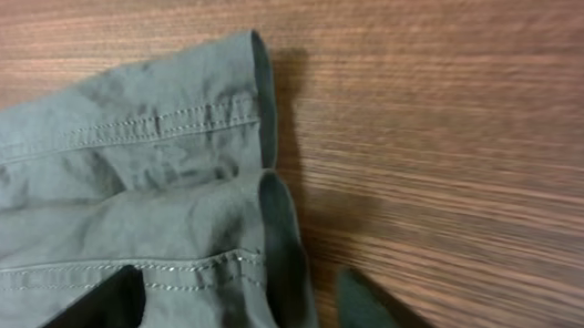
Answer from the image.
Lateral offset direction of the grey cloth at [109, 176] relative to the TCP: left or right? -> Easy: left.
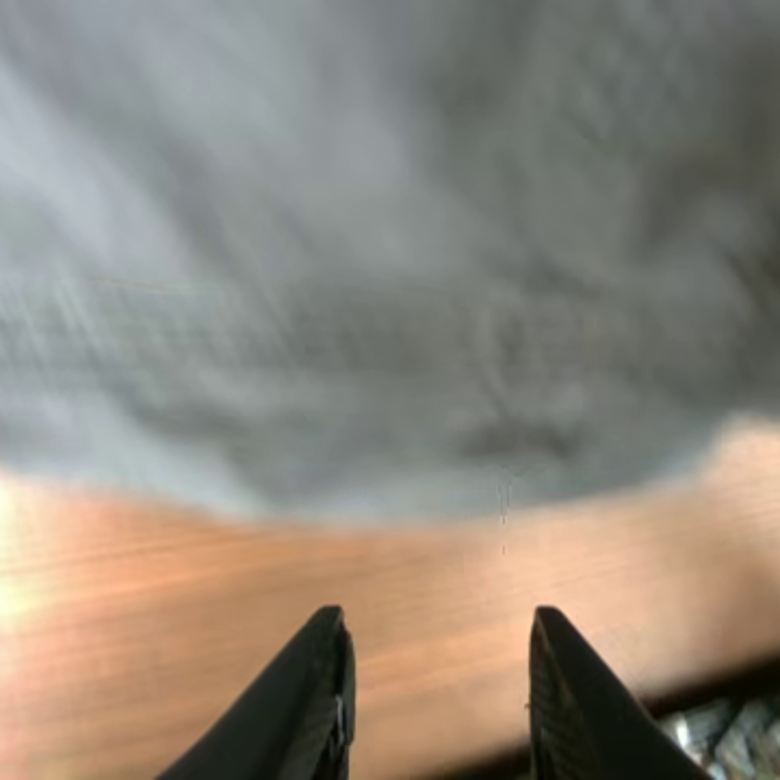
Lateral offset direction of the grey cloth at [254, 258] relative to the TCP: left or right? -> Easy: left.
